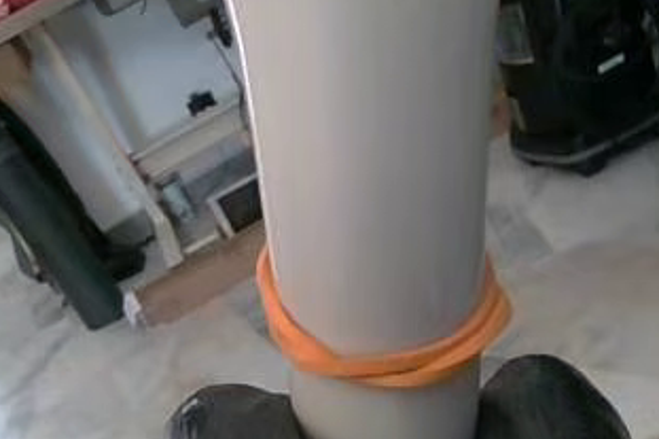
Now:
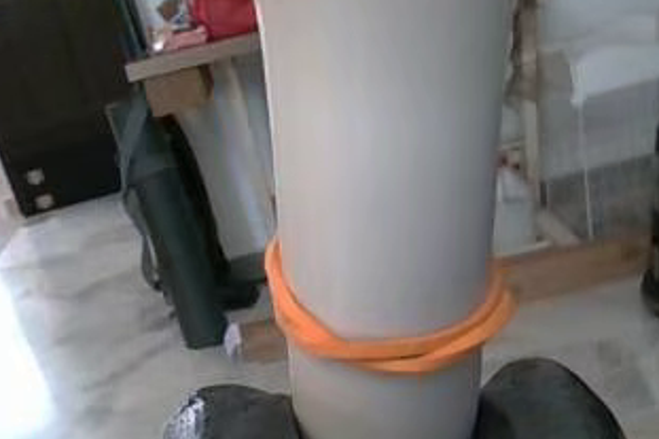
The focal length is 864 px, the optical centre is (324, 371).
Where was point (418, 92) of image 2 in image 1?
moved
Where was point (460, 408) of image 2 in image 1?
on the gripper
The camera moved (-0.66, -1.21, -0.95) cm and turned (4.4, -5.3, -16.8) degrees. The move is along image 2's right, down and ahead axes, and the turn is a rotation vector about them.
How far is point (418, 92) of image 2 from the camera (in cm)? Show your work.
In image 1: it moved, so can't triangulate
Estimated depth ≈ 6.9 cm
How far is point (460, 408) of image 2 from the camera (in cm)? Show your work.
In image 1: it moves with the camera, so can't triangulate
Estimated depth ≈ 8.7 cm
